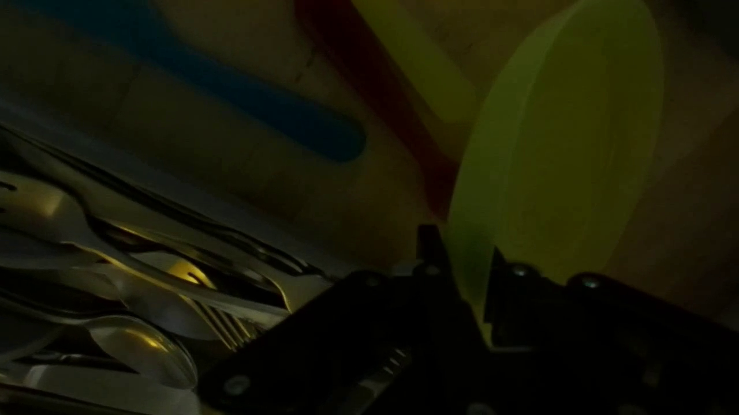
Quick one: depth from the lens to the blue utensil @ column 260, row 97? 18.7 centimetres
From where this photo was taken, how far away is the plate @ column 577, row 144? 23.5 centimetres
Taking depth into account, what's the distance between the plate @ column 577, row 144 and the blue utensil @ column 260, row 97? 17.0 centimetres
